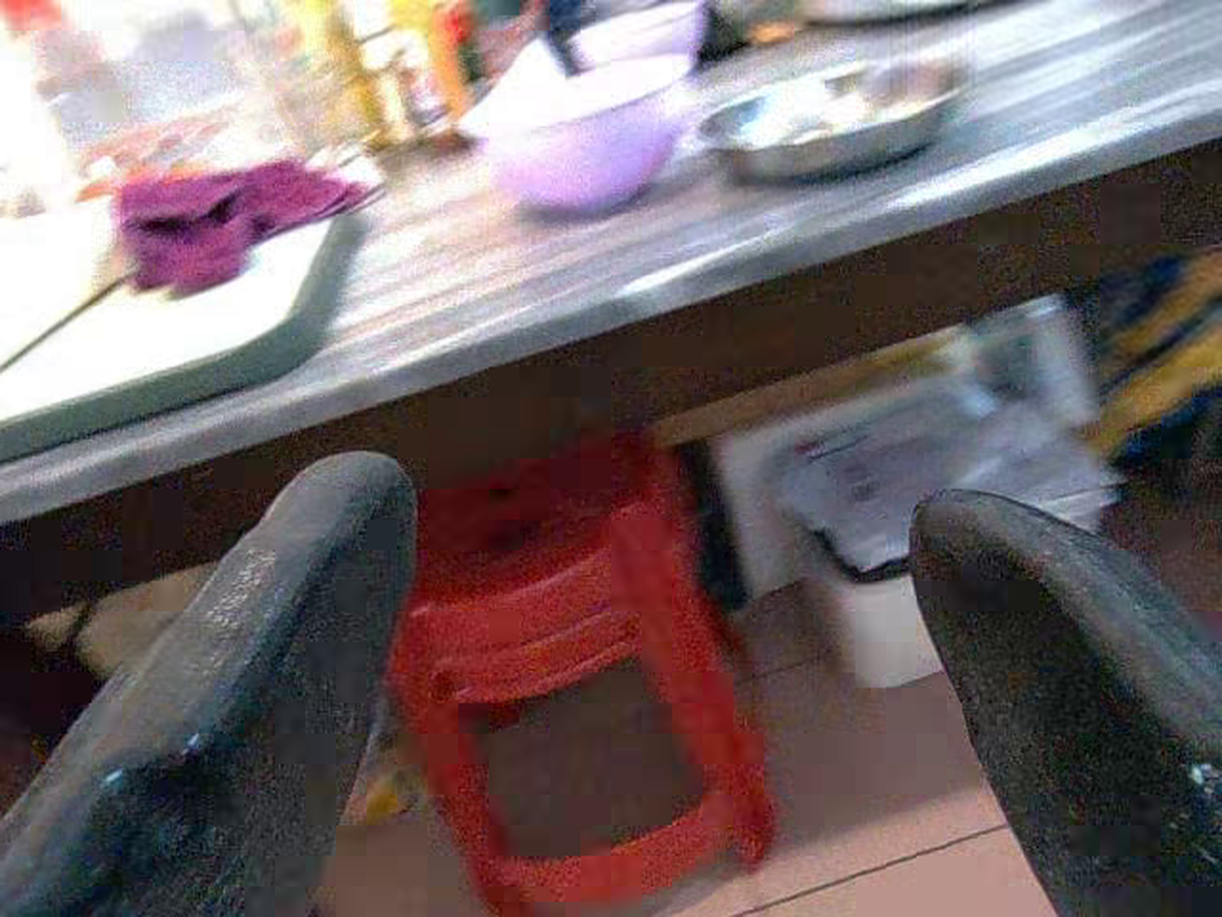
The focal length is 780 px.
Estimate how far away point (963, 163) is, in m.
0.410
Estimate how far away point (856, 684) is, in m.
1.008
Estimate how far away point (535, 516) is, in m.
0.681
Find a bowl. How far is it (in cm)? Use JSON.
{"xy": [579, 142], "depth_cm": 43.4}
